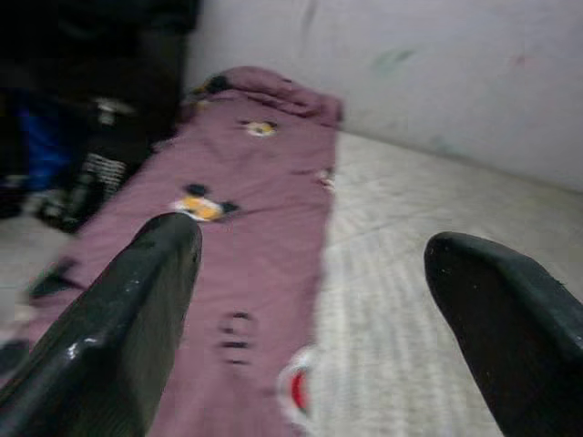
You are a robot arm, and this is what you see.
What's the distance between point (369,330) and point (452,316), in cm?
Around 54.3 centimetres
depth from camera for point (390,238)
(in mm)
Around 854 millimetres
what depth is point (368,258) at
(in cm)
Around 76.9 centimetres
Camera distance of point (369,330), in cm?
Around 60.2 centimetres
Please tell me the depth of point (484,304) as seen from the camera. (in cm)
Around 7.7 centimetres
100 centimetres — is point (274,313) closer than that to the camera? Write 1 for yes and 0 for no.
1
